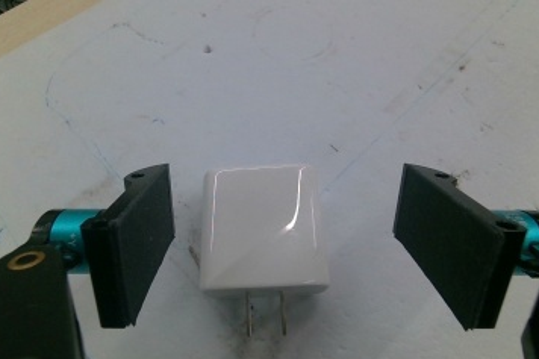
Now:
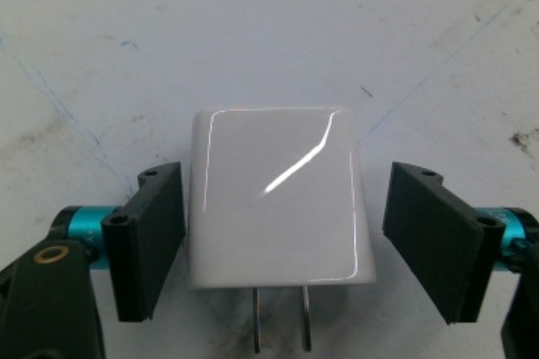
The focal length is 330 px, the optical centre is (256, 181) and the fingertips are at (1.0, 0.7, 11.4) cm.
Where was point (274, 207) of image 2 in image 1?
[258, 235]
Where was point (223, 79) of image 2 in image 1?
[226, 144]
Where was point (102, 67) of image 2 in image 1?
[139, 139]
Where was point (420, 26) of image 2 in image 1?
[374, 95]
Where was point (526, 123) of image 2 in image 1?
[458, 166]
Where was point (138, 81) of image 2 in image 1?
[165, 148]
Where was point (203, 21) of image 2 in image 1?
[212, 101]
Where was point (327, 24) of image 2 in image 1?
[303, 98]
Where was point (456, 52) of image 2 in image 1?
[403, 114]
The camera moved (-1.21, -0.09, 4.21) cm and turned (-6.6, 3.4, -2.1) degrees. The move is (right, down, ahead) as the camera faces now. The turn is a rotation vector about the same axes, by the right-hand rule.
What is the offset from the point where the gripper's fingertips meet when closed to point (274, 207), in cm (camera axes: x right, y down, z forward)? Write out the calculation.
Same point in image 1: (258, 235)
Lens distortion: small
With the camera's turn undone = (258, 235) rotated by (6.6, -3.4, 2.1) degrees = (237, 196)
Shift in x = 237 - 274 = -37 px
Pixels from centre = 237 - 256 = -19 px
Depth = (focal length * move right - pixels from centre * move ahead) / shift = (330 * (-1.21) - (-19) * 4.21) / (-37) = (-399.3 - (-79.99)) / (-37) = -319.31 / (-37) = 8.6 cm
Right of the camera = (x - centre x) * depth / focal length = (274 - 256) * 8.6 / 330 = 0.5 cm
Down from the camera = (y - centre y) * depth / focal length = (207 - 181) * 8.6 / 330 = 0.7 cm
From the fingertips = (right, down, depth) - fingertips = (0.5, 0.7, 8.6) - (1.0, 0.7, 11.4) = (-0.5, 0.0, -2.8) cm
Is that point where the fingertips would close? maybe
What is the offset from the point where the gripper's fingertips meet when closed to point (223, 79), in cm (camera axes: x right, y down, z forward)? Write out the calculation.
Same point in image 1: (226, 144)
Lens distortion: small
With the camera's turn undone = (226, 144) rotated by (6.6, -3.4, 2.1) degrees = (207, 103)
Shift in y = 103 - 79 = 24 px
Pixels from centre = 103 - 181 = -78 px
Depth = (focal length * move down - pixels from centre * move ahead) / shift = (330 * (-0.09) - (-78) * 4.21) / 24 = (-29.7 - (-328.38)) / 24 = 298.68 / 24 = 12.4 cm
Right of the camera = (x - centre x) * depth / focal length = (223 - 256) * 12.4 / 330 = -1.2 cm
Down from the camera = (y - centre y) * depth / focal length = (79 - 181) * 12.4 / 330 = -3.8 cm
From the fingertips = (right, down, depth) - fingertips = (-1.2, -3.8, 12.4) - (1.0, 0.7, 11.4) = (-2.2, -4.5, 1.0) cm
Is that point where the fingertips would close? no
